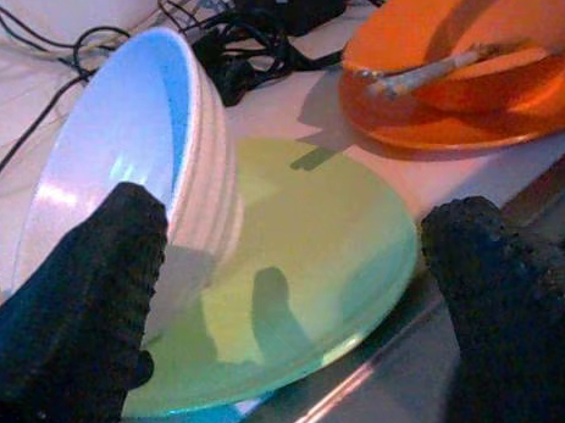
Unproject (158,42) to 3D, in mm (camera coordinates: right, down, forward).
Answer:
(-61, -83, 232)

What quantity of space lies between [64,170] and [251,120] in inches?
8.74

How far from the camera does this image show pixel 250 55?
1.857 ft

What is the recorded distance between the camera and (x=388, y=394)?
0.204 metres

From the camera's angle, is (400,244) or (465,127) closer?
(400,244)

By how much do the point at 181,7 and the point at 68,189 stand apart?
1.771ft

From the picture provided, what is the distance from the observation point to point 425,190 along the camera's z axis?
0.976 feet

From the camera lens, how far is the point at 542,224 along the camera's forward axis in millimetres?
248

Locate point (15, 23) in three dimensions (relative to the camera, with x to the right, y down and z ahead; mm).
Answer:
(-363, -255, 629)

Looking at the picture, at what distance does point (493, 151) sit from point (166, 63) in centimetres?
20.4

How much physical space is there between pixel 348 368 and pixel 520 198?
0.135m

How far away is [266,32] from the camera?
1.884ft

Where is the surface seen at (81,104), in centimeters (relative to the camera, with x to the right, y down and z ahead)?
(-11.6, -6.2, 27.2)

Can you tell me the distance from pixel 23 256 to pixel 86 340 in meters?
0.224

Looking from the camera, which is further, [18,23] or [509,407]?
[18,23]

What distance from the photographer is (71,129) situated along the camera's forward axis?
0.912 ft

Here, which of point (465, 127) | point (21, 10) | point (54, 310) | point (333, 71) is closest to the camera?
point (54, 310)

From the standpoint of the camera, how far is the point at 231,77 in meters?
0.517

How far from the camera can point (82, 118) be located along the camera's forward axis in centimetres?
27.6

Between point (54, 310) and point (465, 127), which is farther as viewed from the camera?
point (465, 127)

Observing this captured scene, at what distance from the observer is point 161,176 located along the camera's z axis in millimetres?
272

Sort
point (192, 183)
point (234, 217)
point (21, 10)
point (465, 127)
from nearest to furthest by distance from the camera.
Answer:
point (192, 183) < point (234, 217) < point (465, 127) < point (21, 10)

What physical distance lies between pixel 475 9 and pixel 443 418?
1.063 feet
